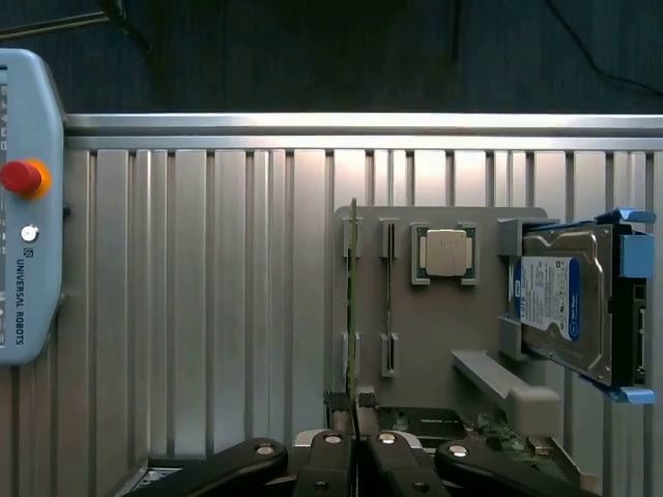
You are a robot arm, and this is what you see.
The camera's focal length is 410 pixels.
The camera's distance to the spot at pixel (636, 52) comes out to 1.28 metres.
Looking through the camera, the spot at pixel (416, 127) is about 0.41 metres away.
The depth of the spot at pixel (405, 97) is 1.25 metres.
Of the spot at pixel (277, 59) and the spot at pixel (261, 400), the lower depth value goes to the spot at pixel (261, 400).
